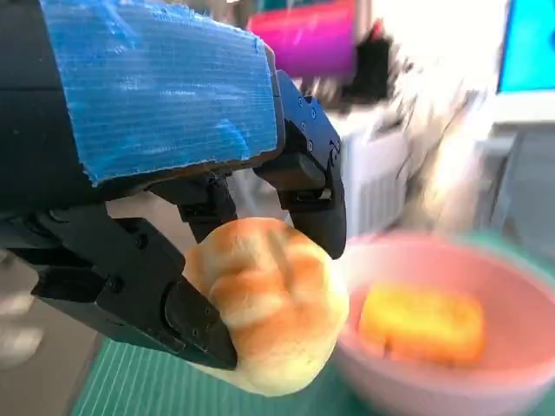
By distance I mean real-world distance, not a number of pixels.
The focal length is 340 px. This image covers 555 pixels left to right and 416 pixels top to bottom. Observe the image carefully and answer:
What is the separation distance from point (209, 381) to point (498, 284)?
283 millimetres

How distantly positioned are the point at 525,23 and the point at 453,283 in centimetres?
114.3

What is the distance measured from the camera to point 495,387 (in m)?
0.190

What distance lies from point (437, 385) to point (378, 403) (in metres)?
0.063

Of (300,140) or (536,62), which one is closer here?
(300,140)

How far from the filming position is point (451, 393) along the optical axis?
7.82 inches

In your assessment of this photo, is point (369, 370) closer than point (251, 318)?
No

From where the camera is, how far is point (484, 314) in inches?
12.30

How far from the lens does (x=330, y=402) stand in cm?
29.4

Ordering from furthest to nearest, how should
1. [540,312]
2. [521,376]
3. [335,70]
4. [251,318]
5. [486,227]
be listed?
[335,70], [486,227], [540,312], [521,376], [251,318]

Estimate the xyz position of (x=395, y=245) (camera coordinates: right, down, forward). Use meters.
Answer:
(0.126, 0.038, 0.360)

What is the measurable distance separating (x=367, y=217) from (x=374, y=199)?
0.093 meters

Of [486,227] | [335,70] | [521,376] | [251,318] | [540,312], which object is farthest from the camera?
[335,70]

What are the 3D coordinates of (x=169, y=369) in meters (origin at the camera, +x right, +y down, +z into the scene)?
(-0.106, 0.159, 0.336)

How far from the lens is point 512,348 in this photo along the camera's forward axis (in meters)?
0.271

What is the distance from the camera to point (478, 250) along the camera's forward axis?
1.076 feet

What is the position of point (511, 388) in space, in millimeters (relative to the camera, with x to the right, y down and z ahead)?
(133, 102, 191)

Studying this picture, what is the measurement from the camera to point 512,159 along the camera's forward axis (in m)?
0.965

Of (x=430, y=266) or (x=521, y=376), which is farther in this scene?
(x=430, y=266)

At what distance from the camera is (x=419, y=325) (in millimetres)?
291

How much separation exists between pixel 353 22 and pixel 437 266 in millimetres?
1297

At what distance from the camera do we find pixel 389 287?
0.326m

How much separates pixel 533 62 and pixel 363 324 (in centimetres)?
122.9
